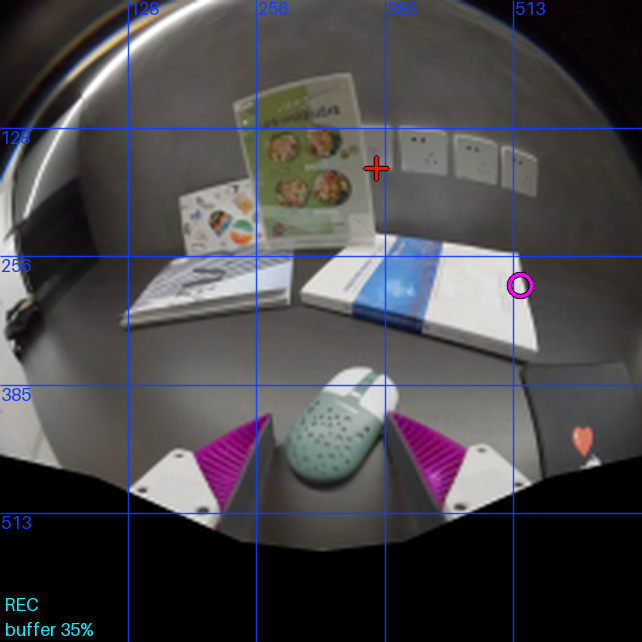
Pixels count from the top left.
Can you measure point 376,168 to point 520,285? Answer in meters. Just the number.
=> 0.317
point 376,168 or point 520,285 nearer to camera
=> point 520,285
